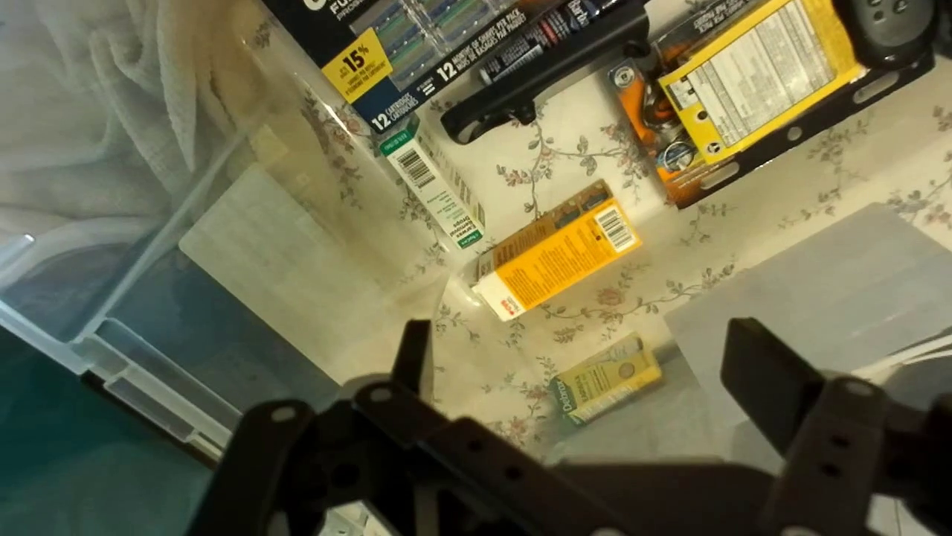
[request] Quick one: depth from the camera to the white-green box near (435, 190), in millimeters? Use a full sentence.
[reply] In this image, the depth of the white-green box near (435, 190) is roughly 413 mm.
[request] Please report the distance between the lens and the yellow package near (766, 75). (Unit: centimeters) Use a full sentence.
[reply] The estimated depth of the yellow package near (766, 75) from the camera is 39 cm.
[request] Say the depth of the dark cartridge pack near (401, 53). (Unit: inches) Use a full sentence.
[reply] The z-distance from the camera to the dark cartridge pack near (401, 53) is 15 in.
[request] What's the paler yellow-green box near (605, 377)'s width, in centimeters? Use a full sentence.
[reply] The estimated width of the paler yellow-green box near (605, 377) is 5 cm.
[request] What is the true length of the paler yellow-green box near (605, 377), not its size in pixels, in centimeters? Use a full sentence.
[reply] The actual length of the paler yellow-green box near (605, 377) is close to 11 cm.
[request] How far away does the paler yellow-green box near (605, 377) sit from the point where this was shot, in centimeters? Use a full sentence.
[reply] The distance from the camera to the paler yellow-green box near (605, 377) is 54 cm.
